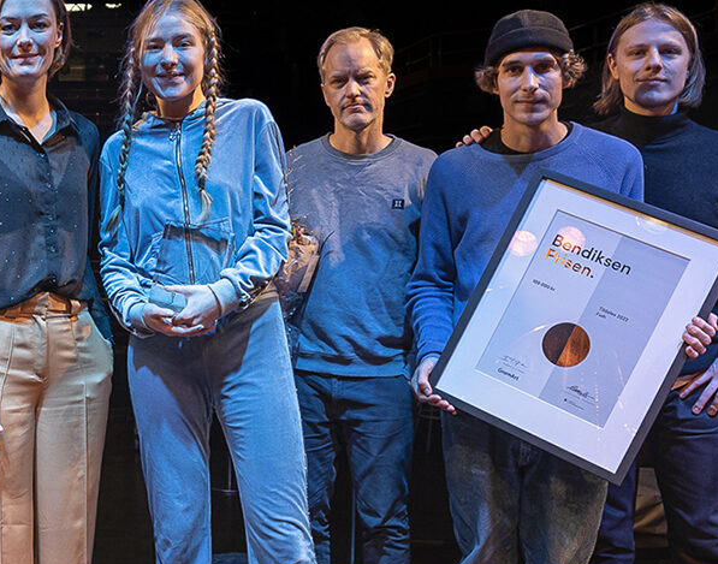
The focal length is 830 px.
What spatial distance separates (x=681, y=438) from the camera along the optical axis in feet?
8.69

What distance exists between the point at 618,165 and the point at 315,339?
107 centimetres

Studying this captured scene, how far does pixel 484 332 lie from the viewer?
7.81 feet

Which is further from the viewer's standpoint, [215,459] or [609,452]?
[215,459]

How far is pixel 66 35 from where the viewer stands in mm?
2195

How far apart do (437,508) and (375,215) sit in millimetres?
2577

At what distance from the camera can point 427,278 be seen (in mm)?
2577

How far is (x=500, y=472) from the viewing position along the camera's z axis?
2.44 meters

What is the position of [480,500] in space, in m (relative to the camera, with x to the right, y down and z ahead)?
(0.33, 0.62, 2.45)

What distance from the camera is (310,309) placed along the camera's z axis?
9.16ft

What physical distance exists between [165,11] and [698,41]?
161cm

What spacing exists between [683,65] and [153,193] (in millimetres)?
1635

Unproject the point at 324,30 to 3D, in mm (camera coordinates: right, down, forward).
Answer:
(-504, -3362, 10959)

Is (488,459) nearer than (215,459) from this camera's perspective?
Yes

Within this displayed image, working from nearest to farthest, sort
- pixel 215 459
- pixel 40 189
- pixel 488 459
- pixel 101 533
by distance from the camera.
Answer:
1. pixel 40 189
2. pixel 488 459
3. pixel 101 533
4. pixel 215 459

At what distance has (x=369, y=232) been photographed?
109 inches

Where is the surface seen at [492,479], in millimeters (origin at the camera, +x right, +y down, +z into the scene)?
(362, 554, 2446)

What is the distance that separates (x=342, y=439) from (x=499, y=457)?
2.13 ft

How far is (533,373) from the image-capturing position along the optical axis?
7.63 feet

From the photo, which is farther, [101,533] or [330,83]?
[101,533]

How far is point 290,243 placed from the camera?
2.61 metres

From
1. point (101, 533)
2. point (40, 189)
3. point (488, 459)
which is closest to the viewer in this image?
point (40, 189)

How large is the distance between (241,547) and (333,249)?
192 cm
